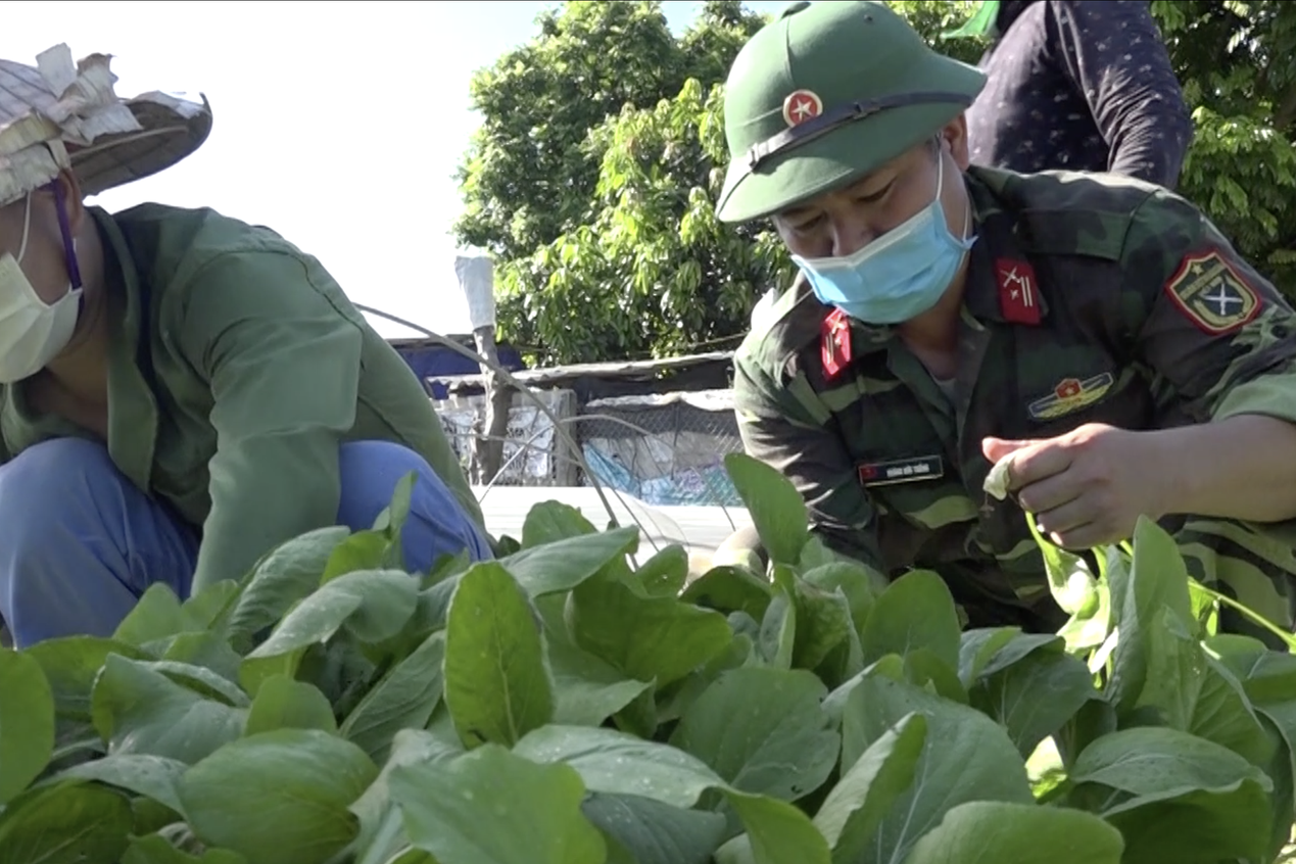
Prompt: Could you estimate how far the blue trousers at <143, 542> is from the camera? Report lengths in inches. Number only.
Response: 71.2

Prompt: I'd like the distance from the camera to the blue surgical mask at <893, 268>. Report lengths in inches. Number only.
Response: 69.1

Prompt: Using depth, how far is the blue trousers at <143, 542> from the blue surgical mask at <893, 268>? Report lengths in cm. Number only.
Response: 67.6

